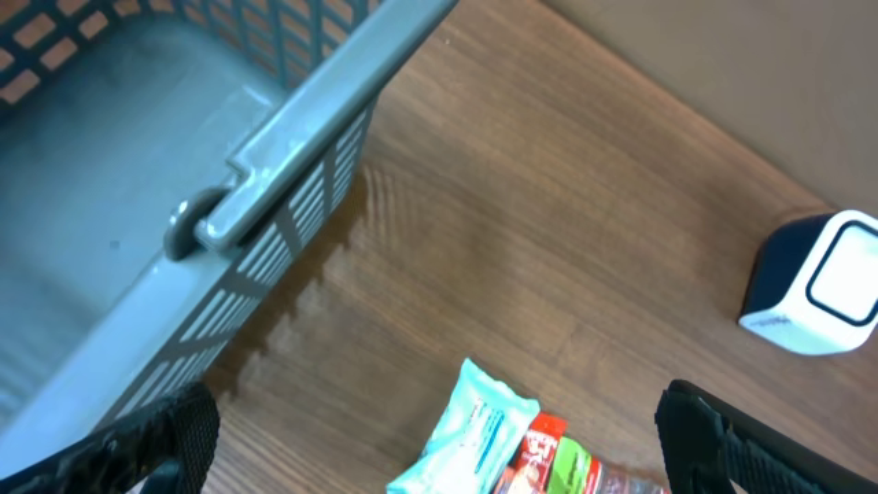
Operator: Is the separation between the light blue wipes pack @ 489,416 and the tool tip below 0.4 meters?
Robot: yep
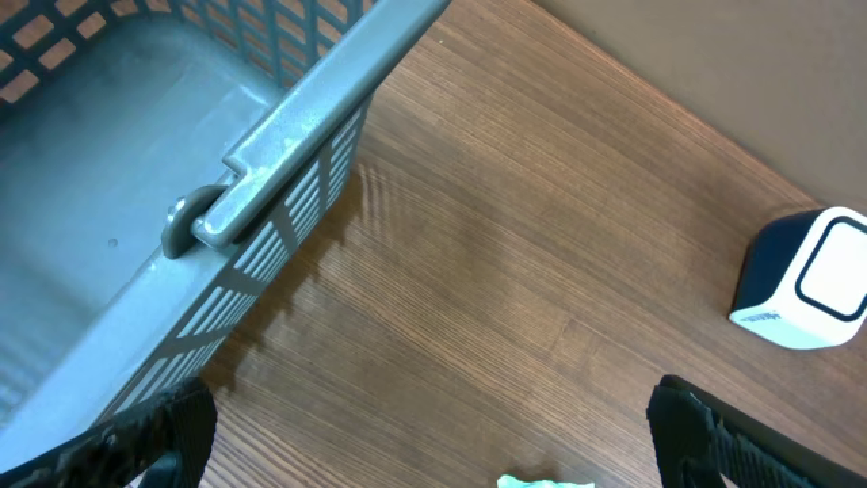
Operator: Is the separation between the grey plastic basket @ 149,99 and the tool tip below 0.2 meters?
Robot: nope
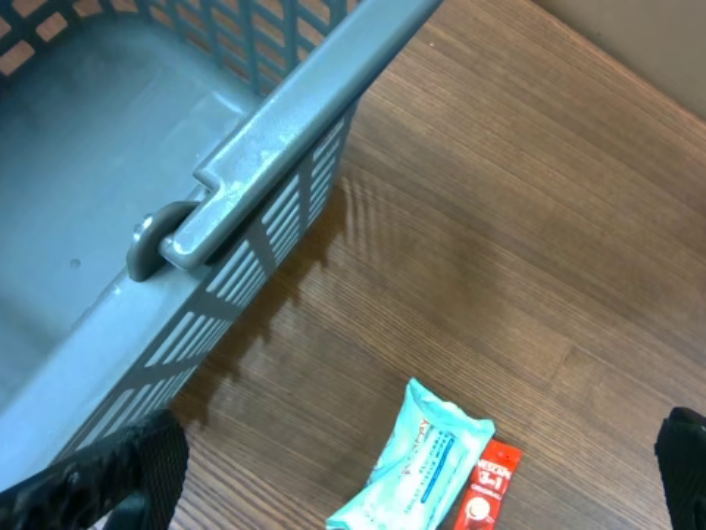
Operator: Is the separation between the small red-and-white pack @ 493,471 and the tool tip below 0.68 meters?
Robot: yep
